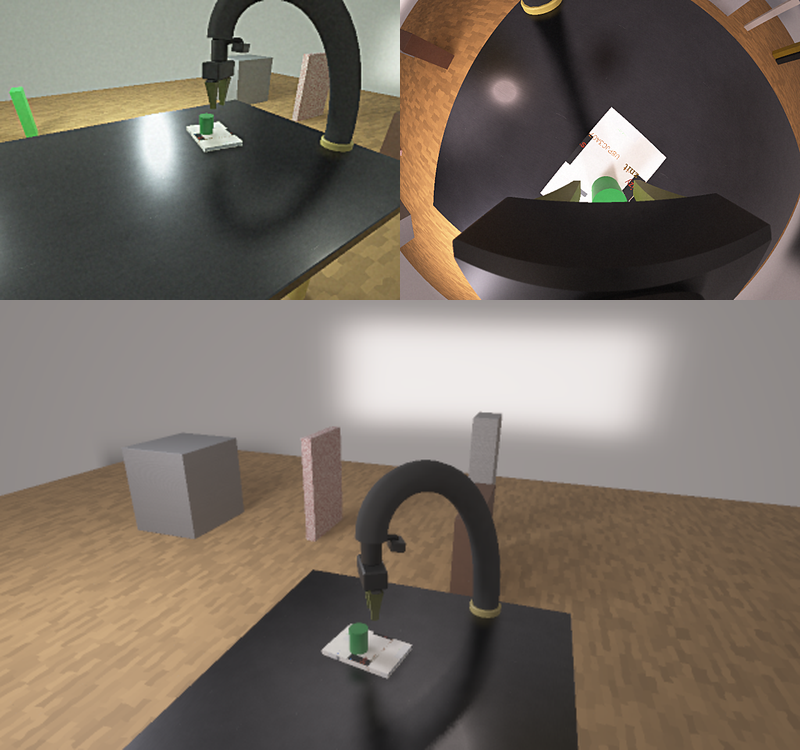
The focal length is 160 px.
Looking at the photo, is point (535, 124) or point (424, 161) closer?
point (535, 124)

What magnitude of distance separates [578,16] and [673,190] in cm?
39.5

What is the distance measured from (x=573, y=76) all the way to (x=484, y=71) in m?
0.190

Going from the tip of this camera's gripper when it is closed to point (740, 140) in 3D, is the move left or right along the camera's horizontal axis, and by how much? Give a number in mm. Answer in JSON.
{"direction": "right", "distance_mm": 335}

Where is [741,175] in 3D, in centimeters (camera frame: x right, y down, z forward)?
(36.8, 6.7, 29.9)

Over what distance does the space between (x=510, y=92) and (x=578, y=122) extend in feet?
0.461

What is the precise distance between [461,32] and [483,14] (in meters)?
0.282

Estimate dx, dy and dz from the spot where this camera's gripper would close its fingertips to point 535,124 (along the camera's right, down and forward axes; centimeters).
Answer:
(-11.7, -8.3, 9.1)

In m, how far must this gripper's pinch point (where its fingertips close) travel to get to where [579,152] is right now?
0.104

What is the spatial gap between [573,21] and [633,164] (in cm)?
29.5

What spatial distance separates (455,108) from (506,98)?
0.141 m

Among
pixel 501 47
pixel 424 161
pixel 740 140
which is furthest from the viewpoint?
pixel 424 161

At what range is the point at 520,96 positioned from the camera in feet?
0.826

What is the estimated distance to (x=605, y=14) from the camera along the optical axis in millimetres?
242

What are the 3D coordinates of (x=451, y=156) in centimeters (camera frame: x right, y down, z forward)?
(-33.1, 1.3, 25.2)

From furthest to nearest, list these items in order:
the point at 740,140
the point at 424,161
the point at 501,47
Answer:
the point at 424,161, the point at 740,140, the point at 501,47

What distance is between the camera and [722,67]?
26.7 centimetres

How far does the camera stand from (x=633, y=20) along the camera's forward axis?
24.7 cm

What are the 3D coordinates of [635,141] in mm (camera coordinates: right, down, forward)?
(58, -14, 259)

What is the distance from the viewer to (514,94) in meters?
0.250

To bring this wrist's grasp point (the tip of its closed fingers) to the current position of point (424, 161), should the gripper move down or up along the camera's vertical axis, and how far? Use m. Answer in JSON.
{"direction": "down", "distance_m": 0.078}

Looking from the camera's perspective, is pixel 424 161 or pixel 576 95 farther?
pixel 424 161

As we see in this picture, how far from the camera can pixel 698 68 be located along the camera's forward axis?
26.4 centimetres

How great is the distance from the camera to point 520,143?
260 millimetres

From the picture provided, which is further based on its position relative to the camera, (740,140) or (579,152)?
(740,140)

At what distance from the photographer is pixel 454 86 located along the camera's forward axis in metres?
0.899

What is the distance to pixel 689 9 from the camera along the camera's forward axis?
0.809ft
